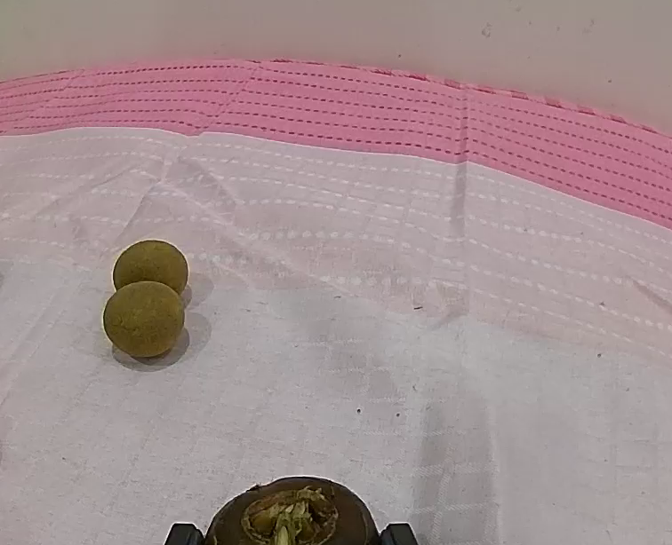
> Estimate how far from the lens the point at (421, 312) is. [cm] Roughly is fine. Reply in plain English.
The point at (421, 312) sits 19 cm from the camera.
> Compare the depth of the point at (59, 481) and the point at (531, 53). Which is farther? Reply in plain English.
Seen from the camera, of the point at (59, 481) and the point at (531, 53) the further one is the point at (531, 53).
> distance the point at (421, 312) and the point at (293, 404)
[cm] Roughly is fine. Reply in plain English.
As the crow flies, the point at (421, 312) to the point at (293, 404) is 6 cm.
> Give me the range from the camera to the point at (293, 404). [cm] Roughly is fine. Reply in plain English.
The image puts the point at (293, 404) at a depth of 15 cm.
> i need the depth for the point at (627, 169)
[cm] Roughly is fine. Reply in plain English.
In camera coordinates, the point at (627, 169) has a depth of 31 cm.
